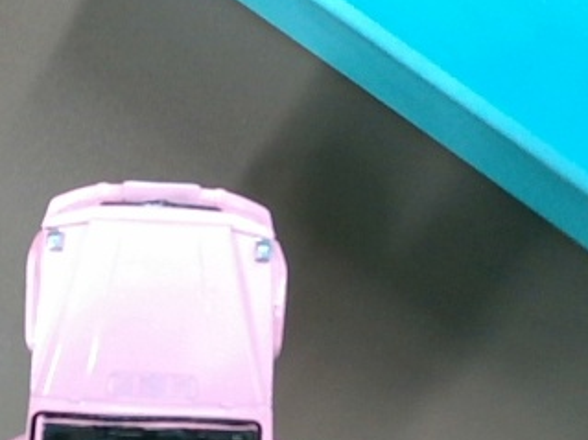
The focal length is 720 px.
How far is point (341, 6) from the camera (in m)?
0.17
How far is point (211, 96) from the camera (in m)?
0.26
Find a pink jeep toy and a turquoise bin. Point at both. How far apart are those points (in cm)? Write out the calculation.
Pink jeep toy: at (157, 280), depth ≈ 13.1 cm
Turquoise bin: at (557, 0), depth ≈ 24.4 cm
Difference in the image plane ≈ 16.3 cm
Depth difference = 24.4 − 13.1 = 11.3 cm
Total distance = √(difference in the image plane² + depth difference²) = √(16.3² + 11.3²) = 19.8 cm
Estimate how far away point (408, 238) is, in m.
0.26
